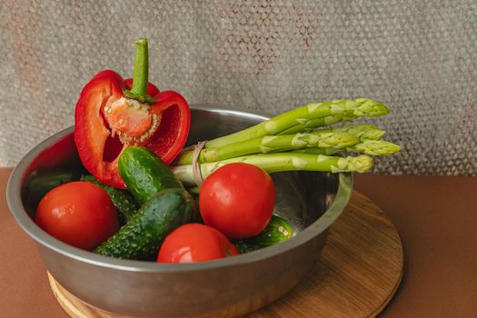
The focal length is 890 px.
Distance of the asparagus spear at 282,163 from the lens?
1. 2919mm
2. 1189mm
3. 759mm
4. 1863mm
3

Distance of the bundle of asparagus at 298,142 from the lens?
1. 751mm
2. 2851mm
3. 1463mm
1

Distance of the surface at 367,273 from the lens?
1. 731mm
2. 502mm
1

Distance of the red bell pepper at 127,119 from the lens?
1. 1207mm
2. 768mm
2

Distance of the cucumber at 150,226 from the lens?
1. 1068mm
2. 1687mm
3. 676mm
3

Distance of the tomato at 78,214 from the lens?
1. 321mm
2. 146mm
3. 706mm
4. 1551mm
3

